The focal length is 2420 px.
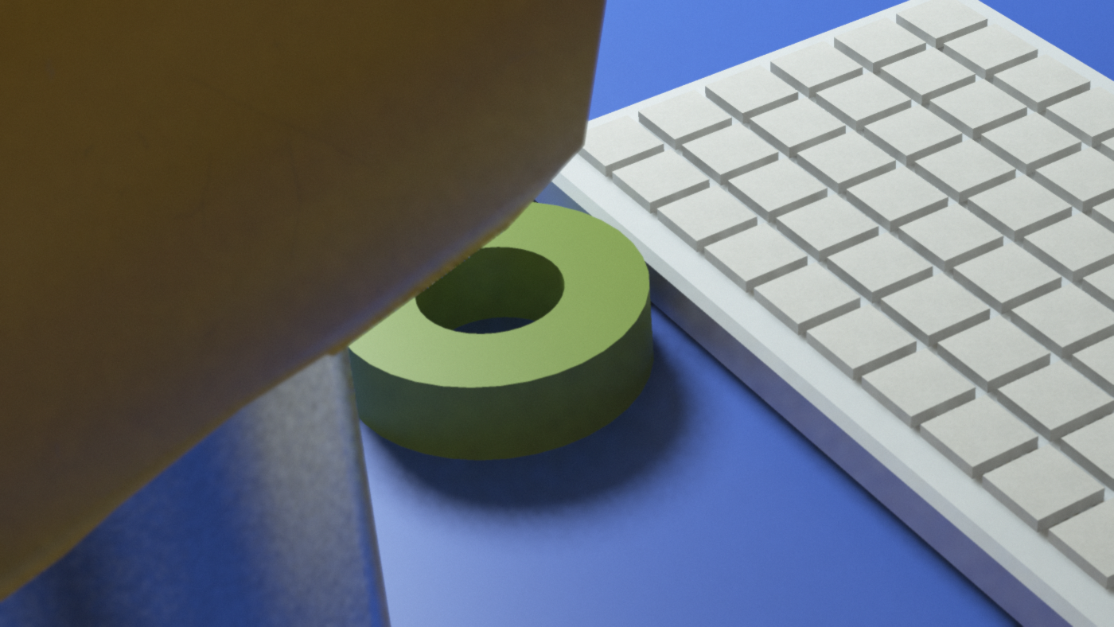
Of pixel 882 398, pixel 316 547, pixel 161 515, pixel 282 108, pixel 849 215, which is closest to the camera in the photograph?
pixel 282 108

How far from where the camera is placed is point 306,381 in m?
0.264

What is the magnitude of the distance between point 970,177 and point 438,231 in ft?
0.990

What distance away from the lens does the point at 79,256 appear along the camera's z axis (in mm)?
213

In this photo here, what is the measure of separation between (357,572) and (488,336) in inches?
8.60

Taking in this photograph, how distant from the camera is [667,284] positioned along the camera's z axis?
52.6 centimetres

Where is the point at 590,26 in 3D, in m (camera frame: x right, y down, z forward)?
(0.004, -0.031, 0.261)

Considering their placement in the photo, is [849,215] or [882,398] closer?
[882,398]

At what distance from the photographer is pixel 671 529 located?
477mm

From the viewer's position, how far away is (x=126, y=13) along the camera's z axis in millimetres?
215

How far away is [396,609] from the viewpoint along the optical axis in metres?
0.464

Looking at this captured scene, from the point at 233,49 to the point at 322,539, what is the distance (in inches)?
2.84

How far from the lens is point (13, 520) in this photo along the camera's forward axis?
0.221 metres

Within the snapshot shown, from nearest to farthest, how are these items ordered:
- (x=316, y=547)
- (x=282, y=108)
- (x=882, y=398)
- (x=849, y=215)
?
(x=282, y=108) → (x=316, y=547) → (x=882, y=398) → (x=849, y=215)

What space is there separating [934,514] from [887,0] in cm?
22.1

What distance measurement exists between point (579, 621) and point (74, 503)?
0.239 meters

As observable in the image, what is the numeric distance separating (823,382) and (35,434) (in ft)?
0.953

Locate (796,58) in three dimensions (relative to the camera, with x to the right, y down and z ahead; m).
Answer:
(0.058, -0.062, 0.588)

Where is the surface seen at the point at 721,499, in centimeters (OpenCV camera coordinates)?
(3.3, 3.7, 48.3)

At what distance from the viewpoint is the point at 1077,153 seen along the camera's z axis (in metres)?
0.545

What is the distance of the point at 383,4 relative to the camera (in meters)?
0.236

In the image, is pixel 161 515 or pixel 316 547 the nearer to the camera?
pixel 161 515
